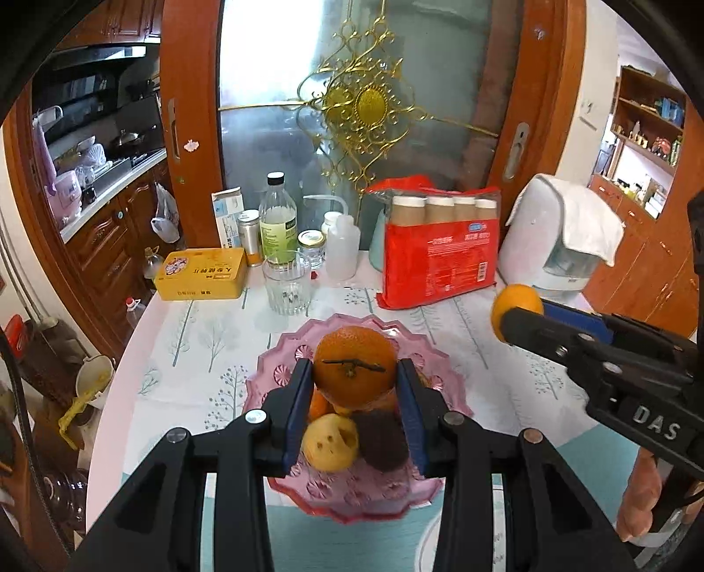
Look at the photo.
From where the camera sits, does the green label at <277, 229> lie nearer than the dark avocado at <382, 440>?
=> Nope
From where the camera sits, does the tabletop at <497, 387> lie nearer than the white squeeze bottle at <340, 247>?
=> Yep
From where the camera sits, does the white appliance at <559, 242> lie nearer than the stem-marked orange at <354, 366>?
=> Nope
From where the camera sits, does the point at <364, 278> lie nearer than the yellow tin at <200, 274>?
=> Nope
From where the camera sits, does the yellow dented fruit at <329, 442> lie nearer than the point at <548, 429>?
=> Yep
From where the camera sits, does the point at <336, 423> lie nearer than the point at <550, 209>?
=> Yep
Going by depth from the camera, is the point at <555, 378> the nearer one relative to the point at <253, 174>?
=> Yep
